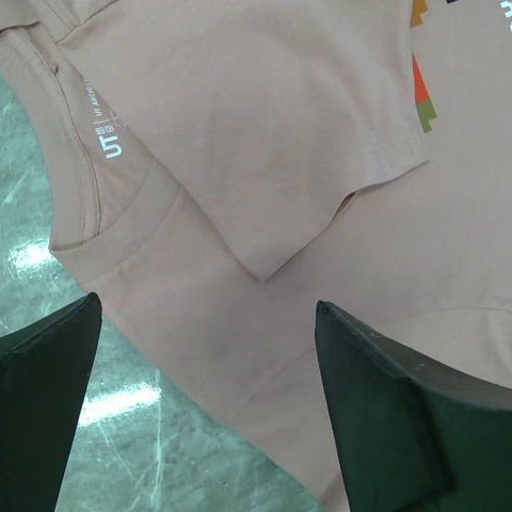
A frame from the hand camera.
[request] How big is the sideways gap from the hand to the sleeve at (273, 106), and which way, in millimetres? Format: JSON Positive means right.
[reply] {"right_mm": 35}
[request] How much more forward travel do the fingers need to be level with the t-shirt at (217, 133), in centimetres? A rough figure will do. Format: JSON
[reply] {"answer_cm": 14}
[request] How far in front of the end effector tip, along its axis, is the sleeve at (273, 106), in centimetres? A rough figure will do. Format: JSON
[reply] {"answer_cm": 16}
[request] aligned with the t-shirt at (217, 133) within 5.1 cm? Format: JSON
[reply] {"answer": true}
